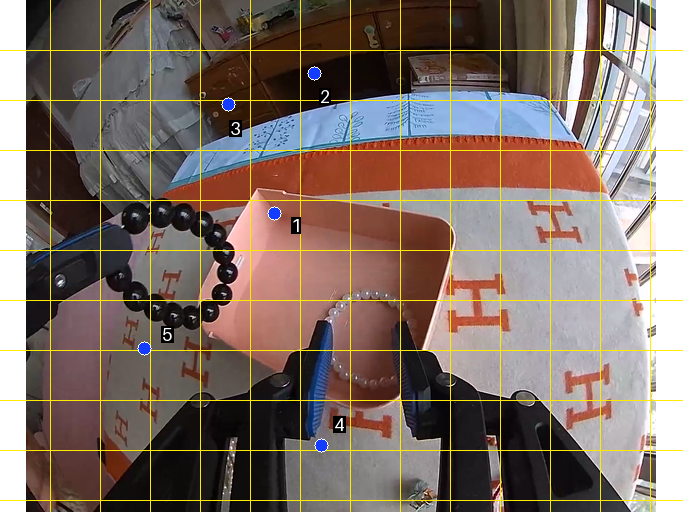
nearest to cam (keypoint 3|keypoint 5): keypoint 5
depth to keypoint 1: 25.3 cm
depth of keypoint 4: 15.9 cm
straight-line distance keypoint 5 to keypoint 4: 26.6 cm
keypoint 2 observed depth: 87.6 cm
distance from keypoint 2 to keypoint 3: 40.3 cm
